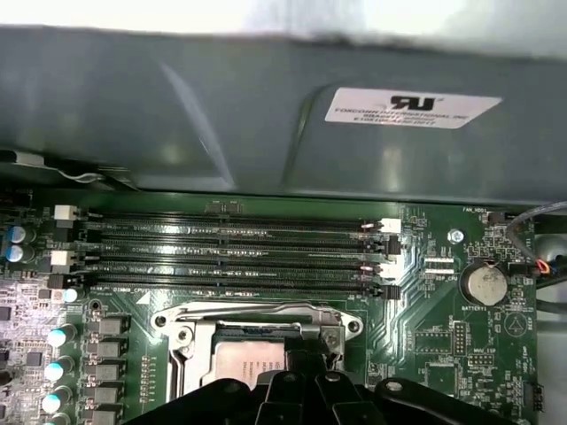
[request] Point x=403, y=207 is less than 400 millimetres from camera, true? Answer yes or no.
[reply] yes
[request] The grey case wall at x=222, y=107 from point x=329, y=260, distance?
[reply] Approximately 115 millimetres.
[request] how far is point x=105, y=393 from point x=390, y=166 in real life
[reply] It's about 158 millimetres.
